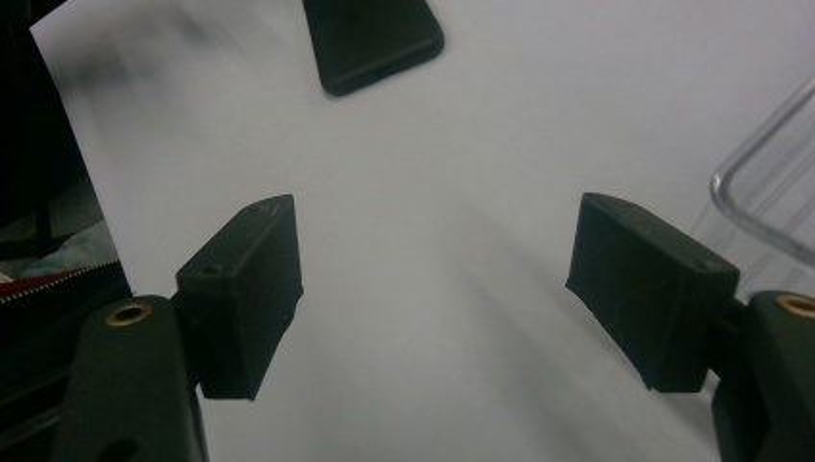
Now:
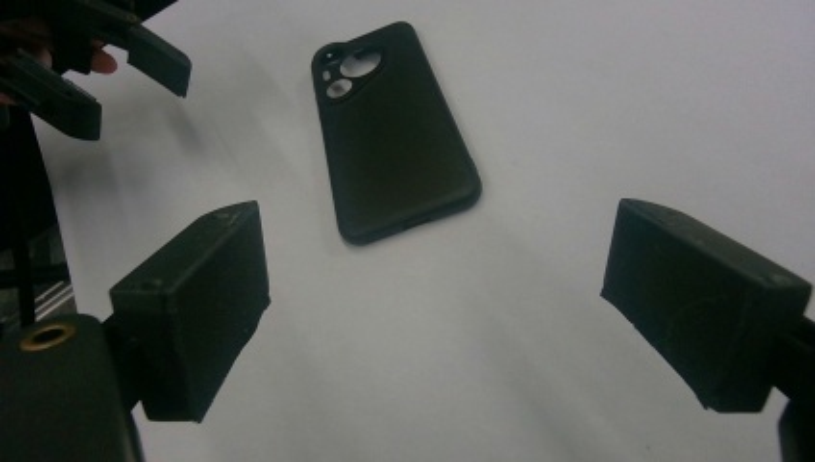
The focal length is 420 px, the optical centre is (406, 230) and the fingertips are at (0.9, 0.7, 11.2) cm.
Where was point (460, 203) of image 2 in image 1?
[424, 50]
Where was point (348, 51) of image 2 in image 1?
out of view
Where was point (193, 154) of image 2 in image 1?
[197, 45]
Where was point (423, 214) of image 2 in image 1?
[394, 63]
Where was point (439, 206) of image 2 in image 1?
[407, 55]
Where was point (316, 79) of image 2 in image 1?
out of view
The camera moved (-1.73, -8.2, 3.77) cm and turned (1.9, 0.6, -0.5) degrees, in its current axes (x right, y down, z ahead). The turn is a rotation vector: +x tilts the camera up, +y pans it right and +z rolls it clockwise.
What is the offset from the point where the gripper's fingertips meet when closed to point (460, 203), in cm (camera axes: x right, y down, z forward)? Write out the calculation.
Match in image 1: (424, 50)
Lens distortion: small
Without the rotation = (424, 50) rotated by (-1.9, -0.6, 0.5) degrees = (421, 66)
Parallax in y = 66 - 203 = -137 px
Pixels from centre = 66 - 230 = -164 px
Depth = (focal length * move down - pixels from centre * move ahead) / parallax = (420 * (-8.2) - (-164) * 3.77) / (-137) = (-3444 - (-618.28)) / (-137) = -2825.72 / (-137) = 20.6 cm
Right of the camera = (x - centre x) * depth / focal length = (460 - 406) * 20.6 / 420 = 2.6 cm
Down from the camera = (y - centre y) * depth / focal length = (203 - 230) * 20.6 / 420 = -1.3 cm
Offset = (right, down, depth) - fingertips = (2.6, -1.3, 20.6) - (0.9, 0.7, 11.2) = (1.7, -2.0, 9.4) cm
Between the fingers? no
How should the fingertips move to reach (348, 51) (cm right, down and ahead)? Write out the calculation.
Match in image 1: out of view, so can't triangulate
Depth: about 28.8 cm
Right of the camera = (x - centre x) * depth / focal length = (348 - 406) * 28.8 / 420 = -4.0 cm
Down from the camera = (y - centre y) * depth / focal length = (51 - 230) * 28.8 / 420 = -12.3 cm
Offset = (right, down, depth) - fingertips = (-4.0, -12.3, 28.8) - (0.9, 0.7, 11.2) = (-4.9, -13.0, 17.6) cm
Between the fingers? no
